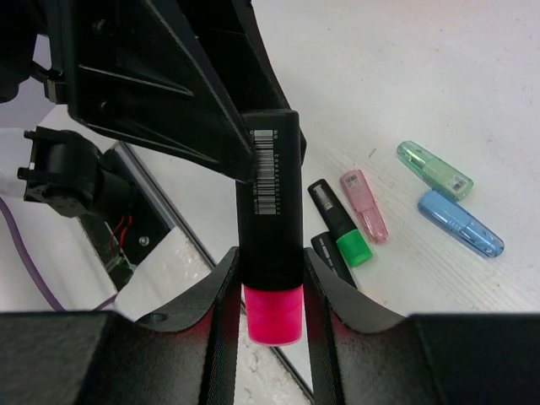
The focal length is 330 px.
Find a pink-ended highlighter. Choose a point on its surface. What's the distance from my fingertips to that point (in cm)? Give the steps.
Where the fingertips would meet: at (273, 247), depth: about 14.9 cm
Pink-ended highlighter: at (355, 185), depth: about 36.0 cm
Forward = object depth - fingertip depth = 36.0 - 14.9 = 21.1 cm
Right of the fingertips: about 8.7 cm
Down from the fingertips: about -4.2 cm
Straight-line distance = sqrt(forward^2 + right^2 + down^2) = sqrt(21.1^2 + 8.7^2 + (-4.2)^2) = 23.2 cm
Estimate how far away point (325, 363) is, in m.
0.08
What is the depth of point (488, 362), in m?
0.03
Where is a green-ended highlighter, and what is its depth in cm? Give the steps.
Pixel: (434, 170)
Edges: (397, 148), (468, 193)
Span in pixels = sqrt((468 - 397)^2 + (193 - 148)^2) = 84 px
Physical span: about 8.4 cm
Distance = focal length * physical span / span in pixels = 330 * 8.4 / 84 = 33.0 cm
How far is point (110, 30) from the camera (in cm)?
12.5
